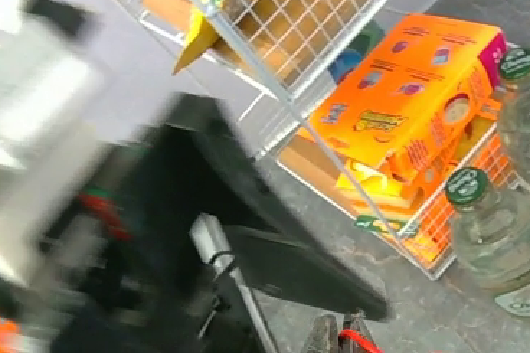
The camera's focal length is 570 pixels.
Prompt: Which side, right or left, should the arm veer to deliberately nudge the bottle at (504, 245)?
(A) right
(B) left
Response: A

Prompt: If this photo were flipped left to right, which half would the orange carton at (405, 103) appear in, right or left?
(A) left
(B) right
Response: A

